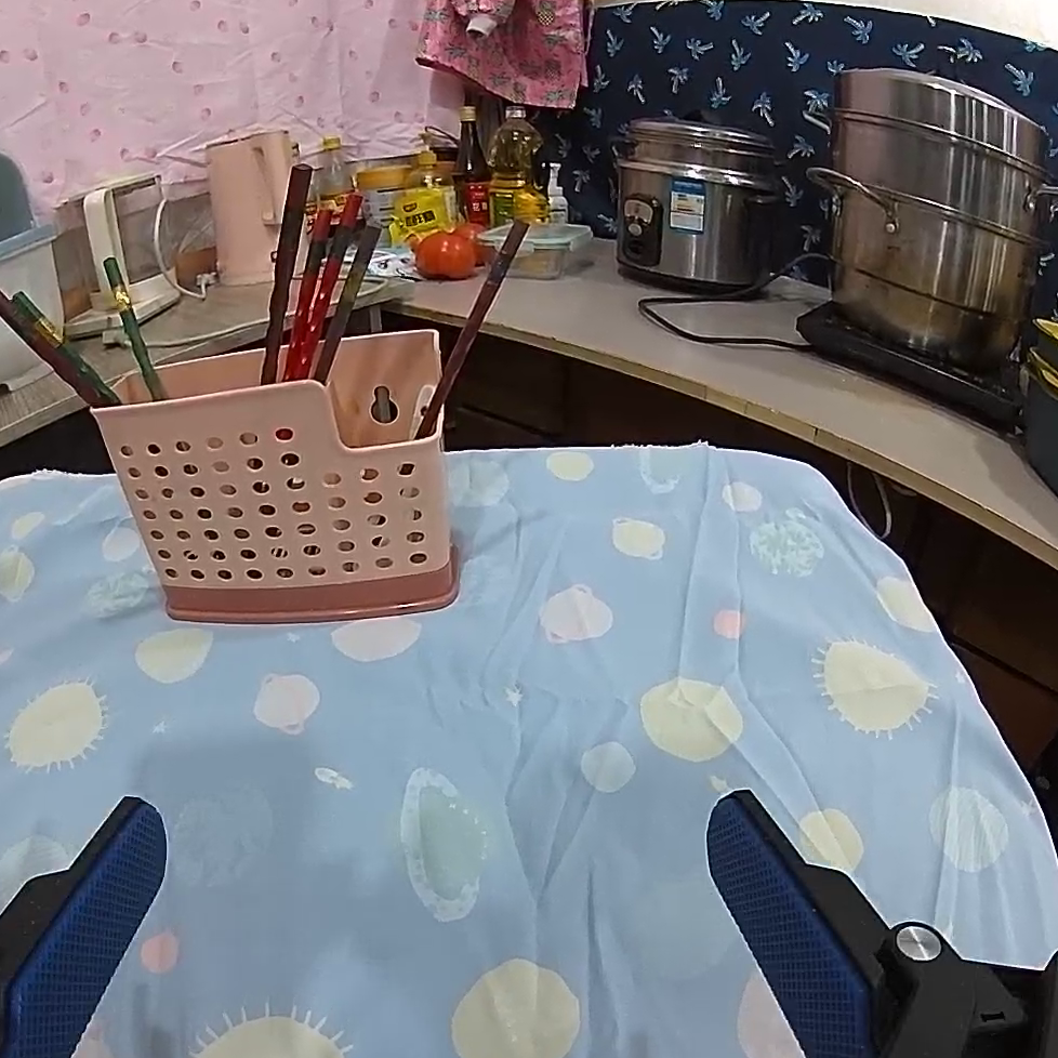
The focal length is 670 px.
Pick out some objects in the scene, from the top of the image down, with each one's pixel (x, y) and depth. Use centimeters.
1. cooking oil bottle: [513, 148]; 94.6 cm
2. pink electric kettle: [248, 171]; 79.1 cm
3. silver rice cooker: [701, 206]; 73.9 cm
4. red tomato: [451, 254]; 89.6 cm
5. chopstick: [302, 354]; 33.8 cm
6. pink plastic basket: [249, 502]; 34.1 cm

